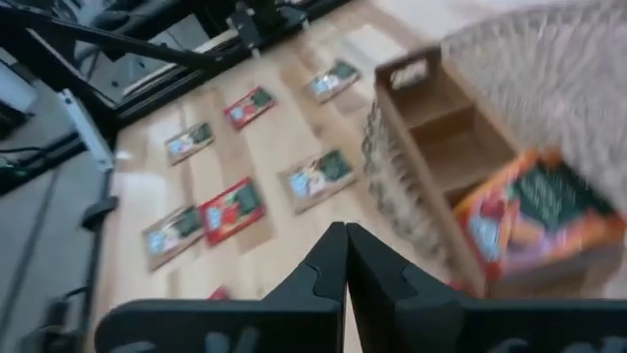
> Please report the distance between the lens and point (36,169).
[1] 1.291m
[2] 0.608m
2
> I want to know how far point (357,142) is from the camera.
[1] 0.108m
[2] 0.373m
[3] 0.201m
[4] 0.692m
2
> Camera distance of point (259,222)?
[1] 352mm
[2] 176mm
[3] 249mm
1
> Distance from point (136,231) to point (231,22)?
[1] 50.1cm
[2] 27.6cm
1
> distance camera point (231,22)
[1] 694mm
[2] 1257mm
1
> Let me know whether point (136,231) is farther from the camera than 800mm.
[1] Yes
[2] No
2
